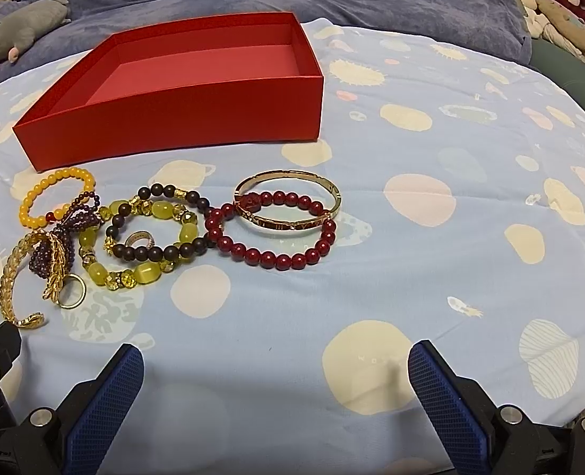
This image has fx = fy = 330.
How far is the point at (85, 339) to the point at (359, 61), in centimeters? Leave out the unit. 37.9
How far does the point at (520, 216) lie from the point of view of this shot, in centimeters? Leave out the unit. 19.2
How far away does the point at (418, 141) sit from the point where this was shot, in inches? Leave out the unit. 9.4
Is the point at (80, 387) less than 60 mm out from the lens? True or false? false
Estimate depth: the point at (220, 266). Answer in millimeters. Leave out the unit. 162
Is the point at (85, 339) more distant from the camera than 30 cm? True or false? false
